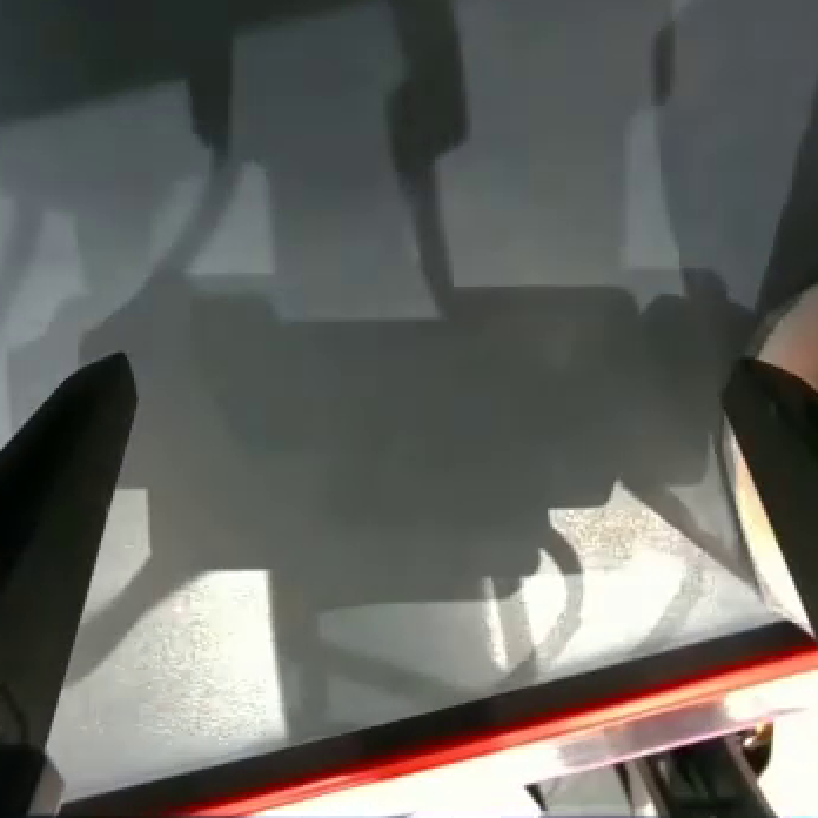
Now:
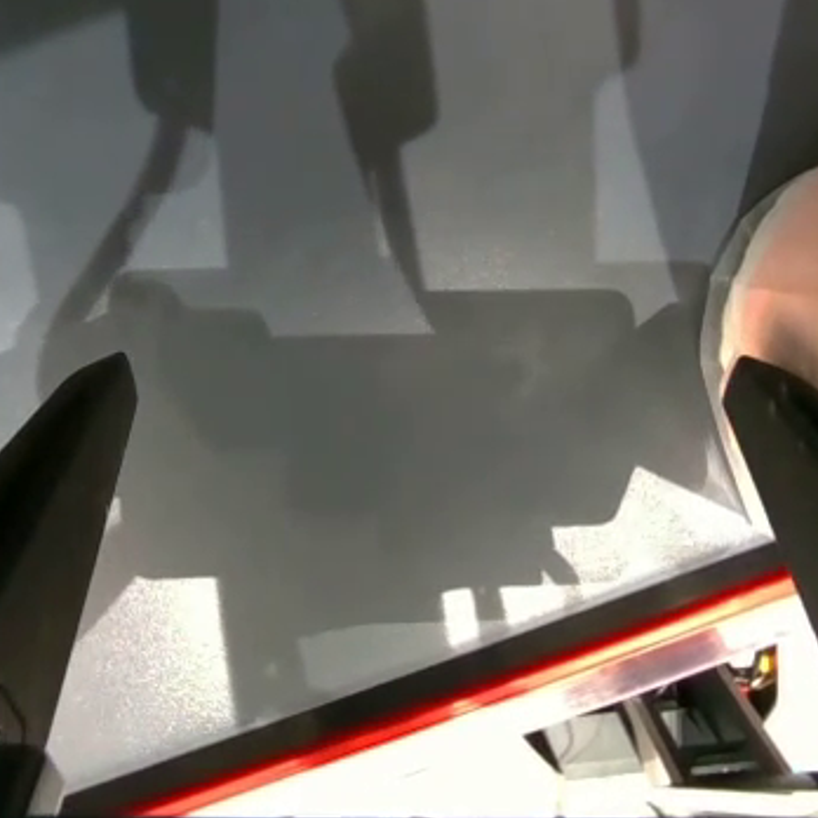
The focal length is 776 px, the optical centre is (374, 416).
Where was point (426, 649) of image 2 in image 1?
[441, 684]
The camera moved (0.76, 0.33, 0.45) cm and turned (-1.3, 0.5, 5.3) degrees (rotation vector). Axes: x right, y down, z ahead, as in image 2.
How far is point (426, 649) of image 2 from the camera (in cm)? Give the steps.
In image 1: (441, 684)
Lens distortion: small
Corrected for the turn = (441, 684) rotated by (1.3, -0.5, -5.3) degrees = (457, 657)
Disparity in x = 457 - 426 = 31 px
Pixels from centre = 457 - 374 = 83 px
Depth = (focal length × move right - pixels from centre × move ahead) / disparity = (776 × 0.76 - 83 × 0.45) / 31 = (589.76 - 37.35) / 31 = 552.41 / 31 = 17.8 cm
